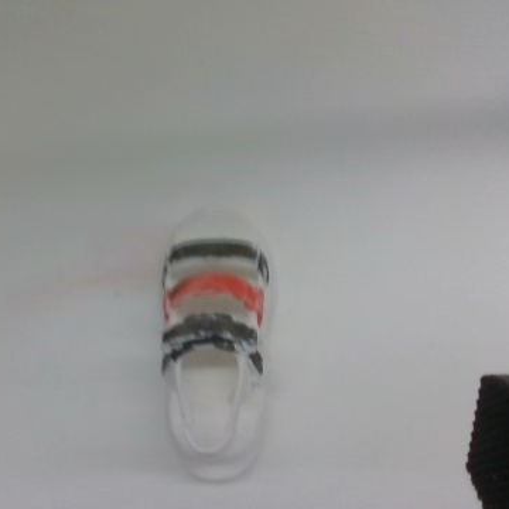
Question: In 3D, how far are the fingertips from the shoe at x=214, y=344? A rough figure will do.
Answer: 17 centimetres

